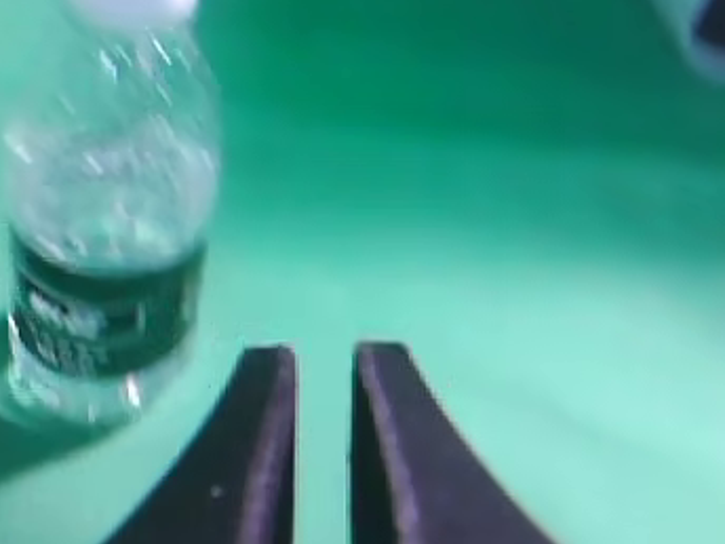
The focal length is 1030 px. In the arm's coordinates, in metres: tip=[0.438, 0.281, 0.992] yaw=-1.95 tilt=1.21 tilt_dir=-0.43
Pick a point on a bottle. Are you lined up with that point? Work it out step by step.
Bottle: at (112, 154)
Going straight down, the gripper lands: below the picture
Offset right in the picture: about -0.043 m
Offset up in the picture: about 0.126 m
Picture right, in the arm's axes = (cos(yaw), sin(yaw)) = (cos(-1.95), sin(-1.95)) = (-0.370, -0.929)
Picture up, in the arm's axes = (-sin(yaw), cos(yaw)) = (0.929, -0.370)
Move = offset right * picture right + offset up * picture up = -0.043 * (-0.370, -0.929) + 0.126 * (0.929, -0.370) = (0.133, -0.007) m
Goal = tip + move = (0.438, 0.281) + (0.133, -0.007) = (0.571, 0.274) m
Length of the move = sqrt(0.133^2 + (-0.007)^2) = 0.133 m
Lined up (within 0.02 m)? 0.133 >= 0.02, so no
